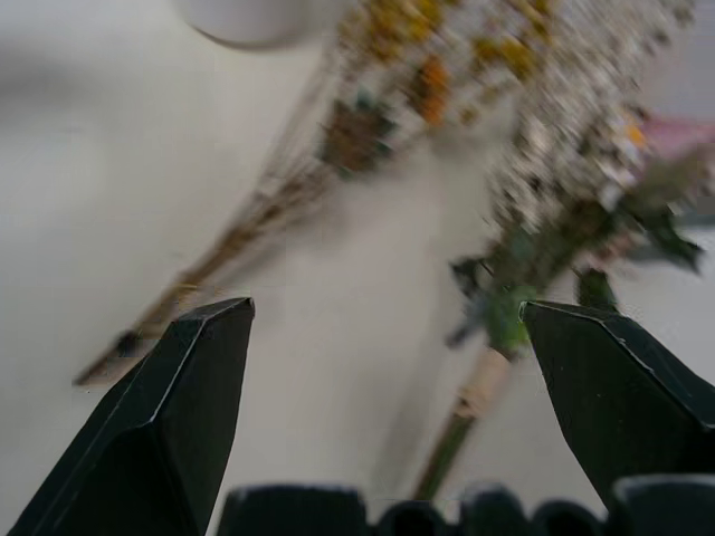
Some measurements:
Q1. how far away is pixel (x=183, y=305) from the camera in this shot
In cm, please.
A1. Depth: 19.1 centimetres.

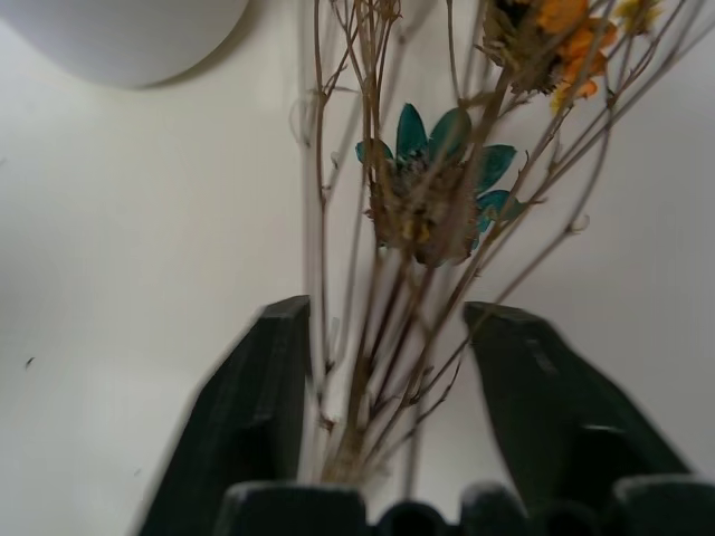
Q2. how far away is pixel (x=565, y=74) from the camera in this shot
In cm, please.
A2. Depth: 10.7 centimetres.

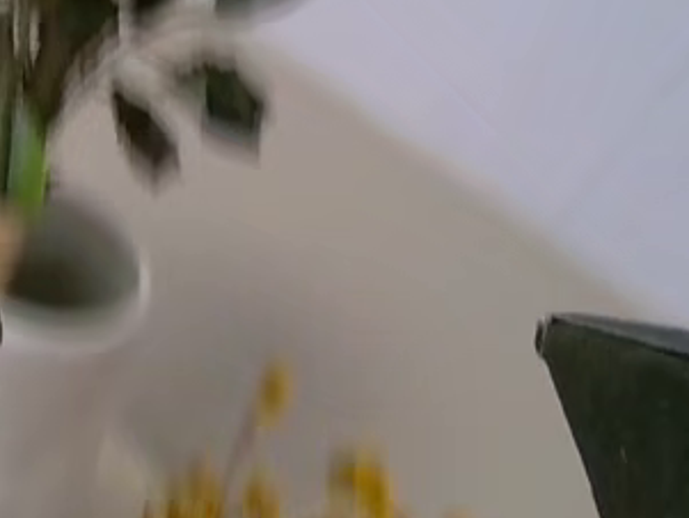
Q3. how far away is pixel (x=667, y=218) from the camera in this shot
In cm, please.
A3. Depth: 62.7 centimetres.

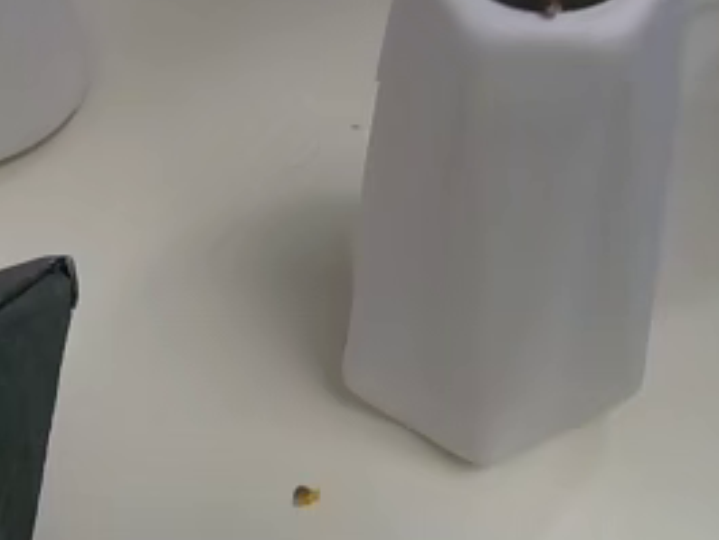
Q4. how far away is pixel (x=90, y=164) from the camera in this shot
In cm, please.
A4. Depth: 30.6 centimetres.

